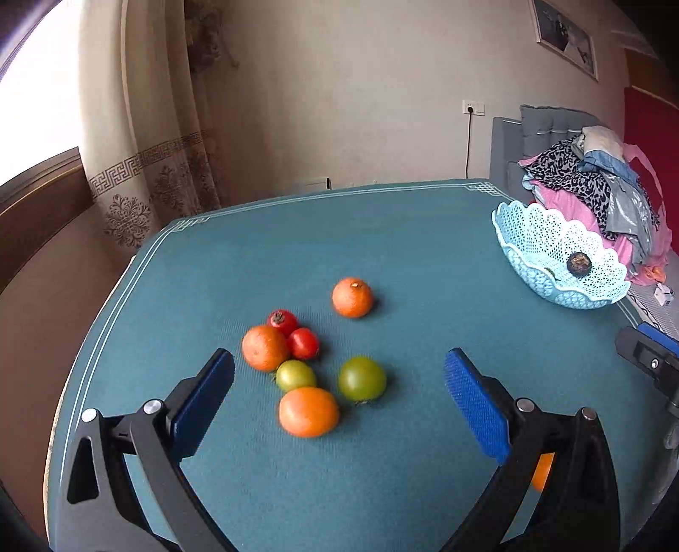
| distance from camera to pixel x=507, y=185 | 53.7 in |
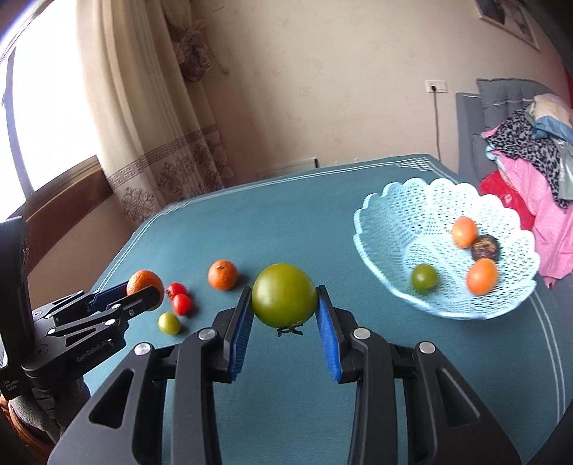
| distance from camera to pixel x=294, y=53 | 40.0 in |
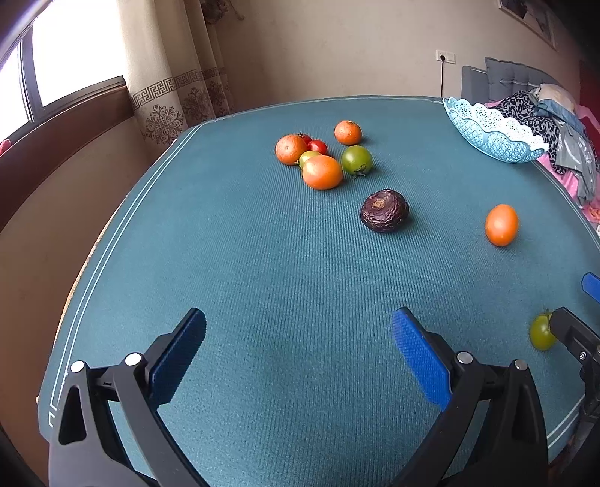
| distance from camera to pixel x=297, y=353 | 5.2 in |
